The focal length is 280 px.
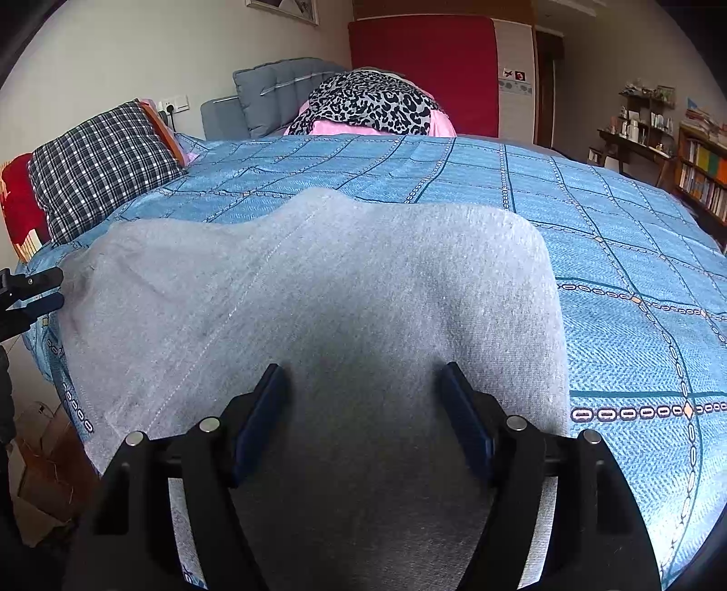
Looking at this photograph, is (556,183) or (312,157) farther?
(312,157)

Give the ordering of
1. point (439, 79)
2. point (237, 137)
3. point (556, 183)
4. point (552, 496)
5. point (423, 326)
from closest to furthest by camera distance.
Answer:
point (552, 496)
point (423, 326)
point (556, 183)
point (237, 137)
point (439, 79)

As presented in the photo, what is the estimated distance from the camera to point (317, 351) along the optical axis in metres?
0.128

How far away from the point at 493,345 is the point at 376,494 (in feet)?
0.261

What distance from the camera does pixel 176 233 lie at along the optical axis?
0.251m

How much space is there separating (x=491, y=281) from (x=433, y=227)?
54mm

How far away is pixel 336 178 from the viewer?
438 mm

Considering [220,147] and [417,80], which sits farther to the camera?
[417,80]

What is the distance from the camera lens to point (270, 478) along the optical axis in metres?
0.086

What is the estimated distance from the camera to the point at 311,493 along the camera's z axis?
82 mm

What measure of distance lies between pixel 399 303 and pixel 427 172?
40.4 centimetres

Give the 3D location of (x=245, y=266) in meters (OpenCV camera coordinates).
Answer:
(-0.079, -0.021, 0.179)

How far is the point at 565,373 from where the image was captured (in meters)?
0.096

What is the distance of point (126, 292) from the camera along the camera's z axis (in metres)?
0.176

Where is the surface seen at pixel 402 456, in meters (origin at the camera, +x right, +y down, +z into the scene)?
(0.015, 0.059, 0.091)

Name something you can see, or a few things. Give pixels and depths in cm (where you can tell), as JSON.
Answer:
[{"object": "plaid pillow", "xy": [100, 159]}, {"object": "bedspread", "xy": [613, 272]}, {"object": "cardboard box", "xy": [46, 473]}, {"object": "grey cushion", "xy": [277, 91], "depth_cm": 120.9}, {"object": "leopard-print cloth", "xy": [373, 102], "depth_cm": 92.1}, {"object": "pants", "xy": [317, 282], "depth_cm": 15.8}]

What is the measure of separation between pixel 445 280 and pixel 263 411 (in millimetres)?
108

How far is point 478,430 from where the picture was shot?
0.235 feet
